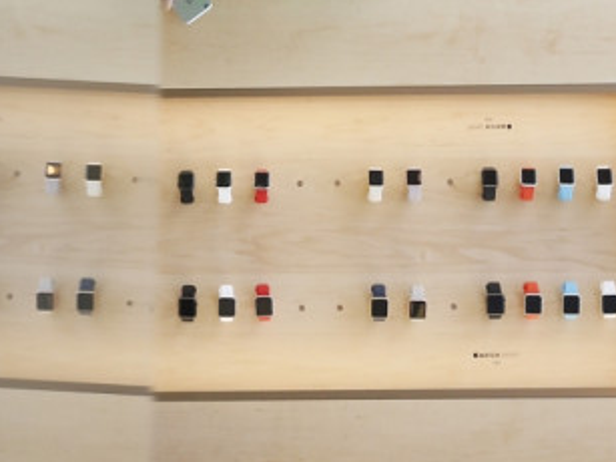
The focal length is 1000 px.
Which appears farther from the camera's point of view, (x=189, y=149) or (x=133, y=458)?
(x=189, y=149)

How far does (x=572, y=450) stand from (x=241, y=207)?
82 cm

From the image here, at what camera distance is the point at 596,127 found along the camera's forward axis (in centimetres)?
218

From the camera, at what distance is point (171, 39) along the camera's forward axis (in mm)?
1995

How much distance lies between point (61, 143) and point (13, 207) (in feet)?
0.22

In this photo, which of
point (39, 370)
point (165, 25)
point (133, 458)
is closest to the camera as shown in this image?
point (39, 370)

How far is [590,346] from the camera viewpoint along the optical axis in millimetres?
2158

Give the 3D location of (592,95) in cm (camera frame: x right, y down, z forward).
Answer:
(60, -29, 217)

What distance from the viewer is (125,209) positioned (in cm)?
76

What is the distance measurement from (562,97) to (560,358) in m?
0.55

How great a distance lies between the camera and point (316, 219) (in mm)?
2114

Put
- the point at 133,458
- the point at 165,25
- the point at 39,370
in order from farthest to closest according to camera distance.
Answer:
the point at 165,25 → the point at 133,458 → the point at 39,370

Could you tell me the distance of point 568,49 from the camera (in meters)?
2.07

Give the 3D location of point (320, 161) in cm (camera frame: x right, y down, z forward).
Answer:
(2, -15, 212)

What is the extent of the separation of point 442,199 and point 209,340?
1.88 feet

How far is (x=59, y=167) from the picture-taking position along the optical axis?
24.3 inches

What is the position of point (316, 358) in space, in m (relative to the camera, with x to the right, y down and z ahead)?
(0.01, 0.27, 2.11)

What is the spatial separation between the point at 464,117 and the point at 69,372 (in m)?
1.56

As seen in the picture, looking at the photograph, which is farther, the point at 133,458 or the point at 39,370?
the point at 133,458

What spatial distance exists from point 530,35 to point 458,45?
0.15 metres

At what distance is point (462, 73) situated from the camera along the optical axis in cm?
206

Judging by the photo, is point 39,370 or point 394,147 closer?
point 39,370

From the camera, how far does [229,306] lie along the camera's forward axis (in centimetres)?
206
